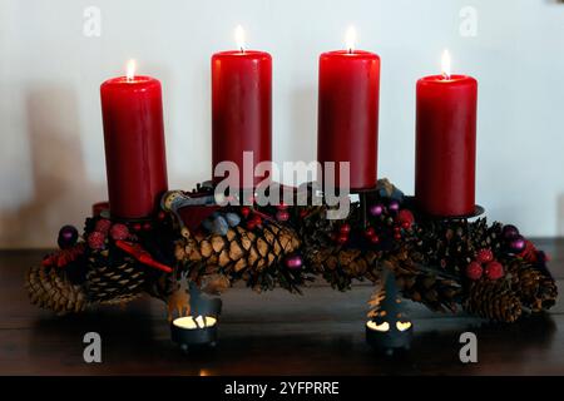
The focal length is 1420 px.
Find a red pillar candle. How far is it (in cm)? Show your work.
Pixel: (445, 143)
Edges: (445, 216), (446, 53)
Size in the image = √((446 − 445)² + (216 − 53)²) = 163 px
Actual size ≈ 15.6 cm
Distance from the camera = focal length × actual size ÷ size in the image = 1420 × 15.6 ÷ 163 = 135.9 cm
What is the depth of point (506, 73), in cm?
168.2
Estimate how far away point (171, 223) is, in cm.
136.2
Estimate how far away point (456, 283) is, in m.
1.36
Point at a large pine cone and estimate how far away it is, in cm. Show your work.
Pixel: (240, 248)
Edges: (177, 255), (298, 242)
Size in the image = √((298 − 177)² + (255 − 242)²) = 122 px
Actual size ≈ 11.6 cm
Distance from the camera = focal length × actual size ÷ size in the image = 1420 × 11.6 ÷ 122 = 135.0 cm
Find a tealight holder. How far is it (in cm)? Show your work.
Pixel: (389, 321)
Edges: (389, 272), (390, 355)
Size in the image = √((390 − 389)² + (355 − 272)²) = 83 px
Actual size ≈ 7.7 cm
Distance from the camera = focal length × actual size ÷ size in the image = 1420 × 7.7 ÷ 83 = 131.7 cm
